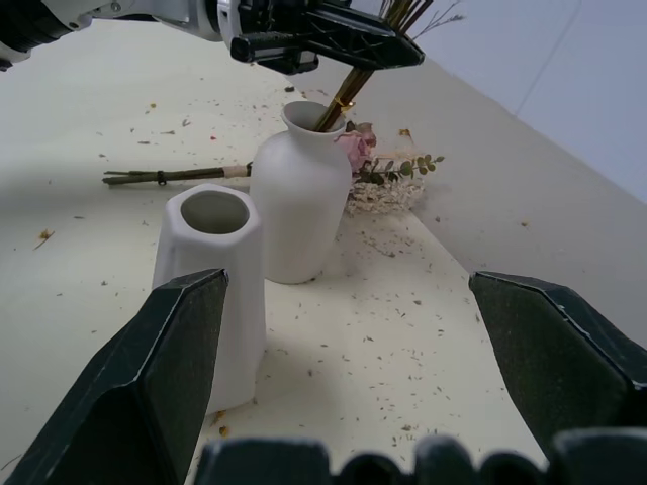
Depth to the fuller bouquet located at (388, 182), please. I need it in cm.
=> It's 41.5 centimetres away.
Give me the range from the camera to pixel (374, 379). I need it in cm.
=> Its depth is about 27.7 centimetres.
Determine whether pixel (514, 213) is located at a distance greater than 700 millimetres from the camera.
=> no
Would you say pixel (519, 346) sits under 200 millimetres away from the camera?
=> yes
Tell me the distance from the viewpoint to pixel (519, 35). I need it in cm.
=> It's about 67.8 centimetres away.
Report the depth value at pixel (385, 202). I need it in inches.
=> Pixel (385, 202) sits about 16.4 inches away.
